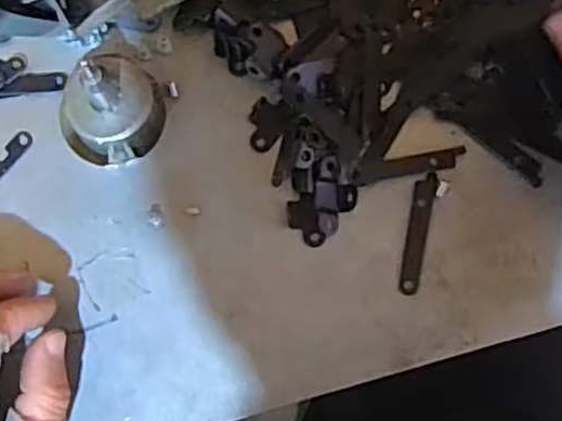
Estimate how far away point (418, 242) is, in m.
0.316
